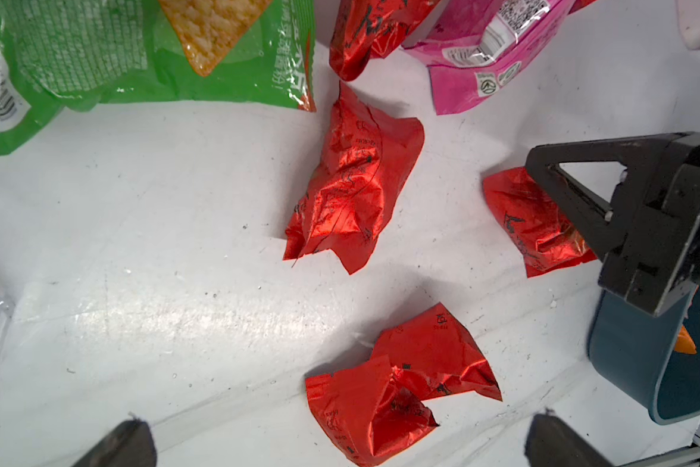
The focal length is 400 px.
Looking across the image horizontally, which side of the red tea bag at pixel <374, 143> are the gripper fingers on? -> Left.
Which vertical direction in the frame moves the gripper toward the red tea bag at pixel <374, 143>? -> Up.
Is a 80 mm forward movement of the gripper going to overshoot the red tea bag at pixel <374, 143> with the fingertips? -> No.
